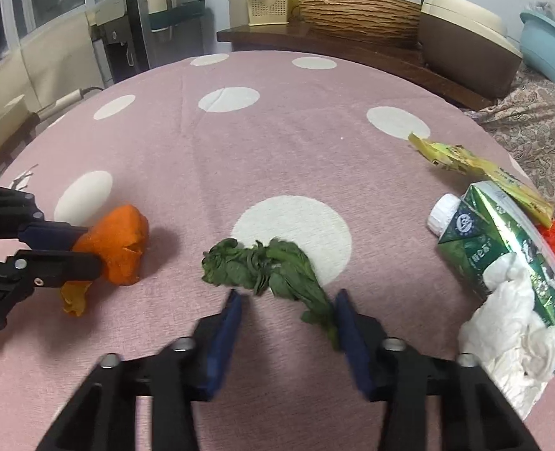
### camera to the spot at pixel (67, 220) distance pls
(A) 8 cm (B) 17 cm
(B) 17 cm

### How far does the spot at pixel (113, 72) lie from the point of view of this shot?
(A) 76 cm (B) 125 cm
(A) 76 cm

### Is the wilted green leaf at pixel (271, 270) nearer the camera than the green carton at pixel (509, 253), or is it the reverse?
(A) the green carton (B) the wilted green leaf
(A) the green carton

### What depth does the camera see the spot at pixel (383, 365) at?
(A) 13 cm (B) 7 cm
(B) 7 cm

### I need the actual distance from the wilted green leaf at pixel (271, 270) to the green carton at pixel (509, 253), not the on-screen one.
(A) 12 cm (B) 19 cm
(A) 12 cm

### Under 80 cm from the camera, the spot at pixel (449, 69)?
(A) Yes (B) No
(A) Yes

### which of the spot at pixel (463, 292) and the spot at pixel (277, 13) does the camera see from farther away
(A) the spot at pixel (463, 292) (B) the spot at pixel (277, 13)
(B) the spot at pixel (277, 13)

### Tell me the distance from the viewpoint to the yellow wrapper at pixel (476, 166).
(A) 14 cm (B) 22 cm
(A) 14 cm

